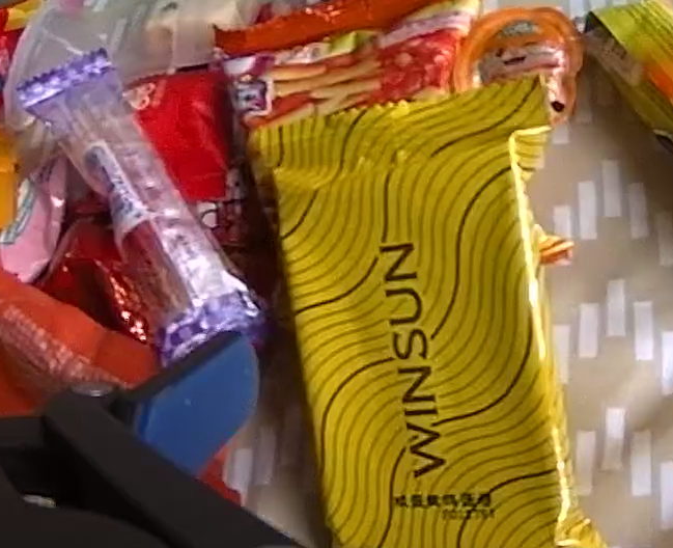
Question: nearer the camera? the surface at (255, 115) or the surface at (541, 486)
Reply in plain English.
Answer: Pretty sure it's the surface at (541, 486).

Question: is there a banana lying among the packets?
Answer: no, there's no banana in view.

Question: How far off is the surface at (162, 188) from whoever took this picture? Reply in plain English.
Answer: Looks like 0.200 metres.

Question: I'd like to know the distance between the yellow WINSUN pack @ (430, 299) and the surface at (644, 302). Reply in plain English.
Answer: Straight line: 0.062 metres.

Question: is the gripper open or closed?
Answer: can't tell, only one finger is in view

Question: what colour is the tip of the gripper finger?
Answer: blue

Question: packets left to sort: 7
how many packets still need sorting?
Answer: there are 7 packets left to sort.

Question: Where along the depth axis is the surface at (644, 302), counting from the camera? Reply in plain English.
Answer: It's 0.184 metres away.

